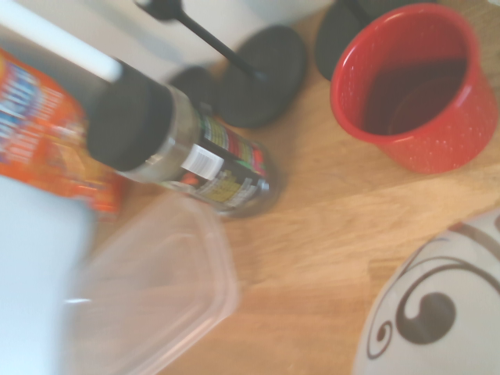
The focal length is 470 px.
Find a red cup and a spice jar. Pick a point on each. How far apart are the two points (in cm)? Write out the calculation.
Red cup: at (414, 87), depth ≈ 36.3 cm
Spice jar: at (195, 156), depth ≈ 33.5 cm
Offset across the image ≈ 17.3 cm
Depth offset = 36.3 - 33.5 = 2.8 cm
Total distance = √(offset across the image² + depth offset²) = √(17.3² + 2.8²) = 17.5 cm
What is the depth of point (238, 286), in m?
0.408
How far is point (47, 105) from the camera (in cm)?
53.2
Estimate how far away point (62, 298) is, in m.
0.541
